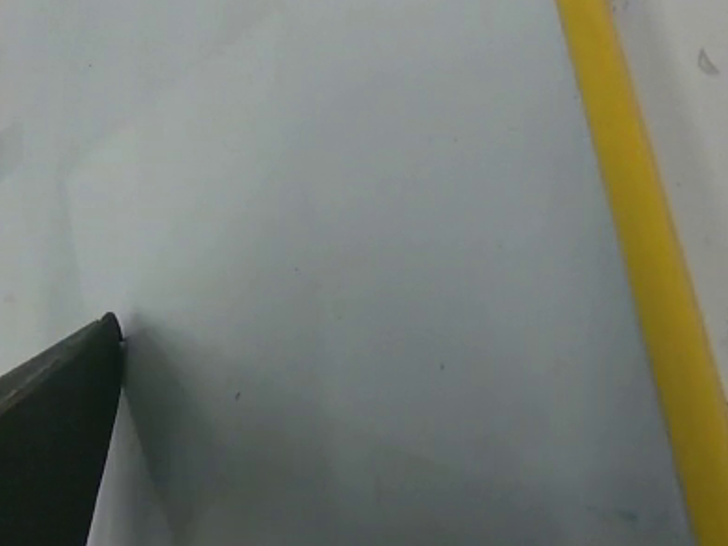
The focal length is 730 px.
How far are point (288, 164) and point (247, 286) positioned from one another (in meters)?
0.025

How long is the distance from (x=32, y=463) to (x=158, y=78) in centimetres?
9.8

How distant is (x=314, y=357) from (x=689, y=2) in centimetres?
22.8

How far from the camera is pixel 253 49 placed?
0.150 metres

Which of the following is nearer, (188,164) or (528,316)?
(528,316)

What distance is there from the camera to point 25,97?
8.47 inches

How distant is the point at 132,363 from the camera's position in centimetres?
15.5

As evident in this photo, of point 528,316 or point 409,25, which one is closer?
point 528,316

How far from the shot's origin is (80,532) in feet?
0.411

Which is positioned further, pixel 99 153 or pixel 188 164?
pixel 99 153

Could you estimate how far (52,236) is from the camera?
18.8cm

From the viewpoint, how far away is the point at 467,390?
0.107 m

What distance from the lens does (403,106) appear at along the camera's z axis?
12.5cm

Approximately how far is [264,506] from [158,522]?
0.029 metres

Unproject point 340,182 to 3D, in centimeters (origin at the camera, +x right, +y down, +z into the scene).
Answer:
(-0.4, -1.6, 12.9)

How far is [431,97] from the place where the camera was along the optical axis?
0.402 ft

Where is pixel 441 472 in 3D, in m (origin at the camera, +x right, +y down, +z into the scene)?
(0.011, 0.029, 0.107)

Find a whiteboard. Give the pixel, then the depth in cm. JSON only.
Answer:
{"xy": [311, 164], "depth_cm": 13.4}
